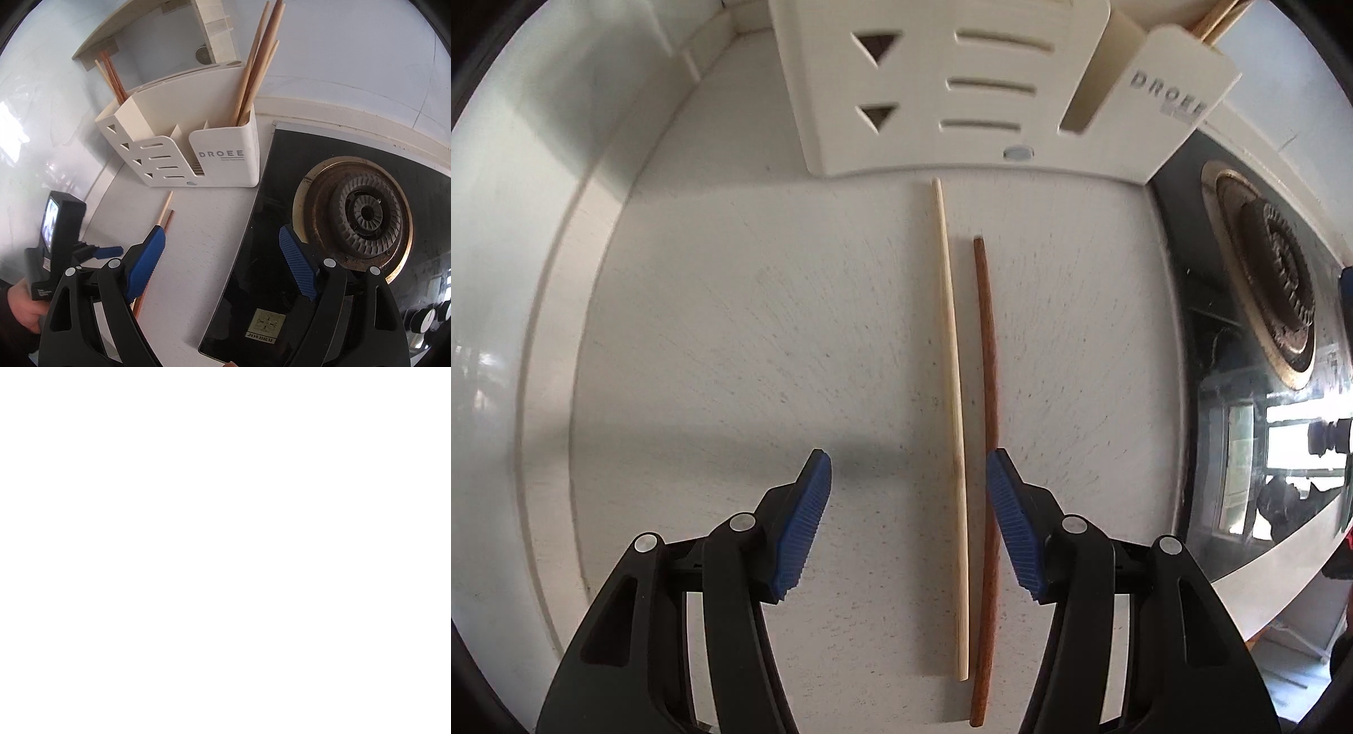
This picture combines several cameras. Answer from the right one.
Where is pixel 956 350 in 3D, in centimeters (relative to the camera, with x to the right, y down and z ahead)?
(2.0, -1.0, 14.0)

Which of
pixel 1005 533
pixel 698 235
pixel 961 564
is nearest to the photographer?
pixel 1005 533

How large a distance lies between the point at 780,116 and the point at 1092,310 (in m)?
0.215

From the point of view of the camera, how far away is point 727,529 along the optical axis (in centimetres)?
7.0

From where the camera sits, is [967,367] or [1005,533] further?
[967,367]

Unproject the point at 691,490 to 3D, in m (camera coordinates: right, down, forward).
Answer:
(-0.096, 0.051, 0.127)

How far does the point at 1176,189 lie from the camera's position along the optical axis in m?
0.163

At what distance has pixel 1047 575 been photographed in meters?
0.064

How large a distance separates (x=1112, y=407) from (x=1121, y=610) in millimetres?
111

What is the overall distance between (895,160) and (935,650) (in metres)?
0.231

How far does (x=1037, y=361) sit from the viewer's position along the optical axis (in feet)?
0.472

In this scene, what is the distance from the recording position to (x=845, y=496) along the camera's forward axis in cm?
13.2

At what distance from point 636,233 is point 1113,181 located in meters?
0.295

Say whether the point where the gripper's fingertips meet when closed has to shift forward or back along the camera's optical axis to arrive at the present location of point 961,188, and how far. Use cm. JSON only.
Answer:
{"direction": "forward", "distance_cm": 2.5}

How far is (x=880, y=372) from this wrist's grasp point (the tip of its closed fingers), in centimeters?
3.9

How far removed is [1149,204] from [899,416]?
20.8 centimetres

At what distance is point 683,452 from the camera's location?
0.426 feet

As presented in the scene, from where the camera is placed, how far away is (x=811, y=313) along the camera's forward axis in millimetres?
142

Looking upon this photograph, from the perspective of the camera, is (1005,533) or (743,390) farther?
(743,390)

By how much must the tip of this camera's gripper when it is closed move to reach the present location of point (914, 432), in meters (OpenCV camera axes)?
(0.004, -0.012, 0.006)

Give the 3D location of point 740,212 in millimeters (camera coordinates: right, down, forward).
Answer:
(-85, -83, 149)

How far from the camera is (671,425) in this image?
5.17 inches

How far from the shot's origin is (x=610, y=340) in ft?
0.444

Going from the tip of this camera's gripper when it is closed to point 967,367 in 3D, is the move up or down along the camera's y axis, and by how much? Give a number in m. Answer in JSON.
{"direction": "up", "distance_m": 0.038}

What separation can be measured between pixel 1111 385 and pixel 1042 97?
137 mm

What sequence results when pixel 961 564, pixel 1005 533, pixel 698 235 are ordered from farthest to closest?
pixel 698 235 > pixel 961 564 > pixel 1005 533

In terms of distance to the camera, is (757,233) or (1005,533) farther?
(757,233)
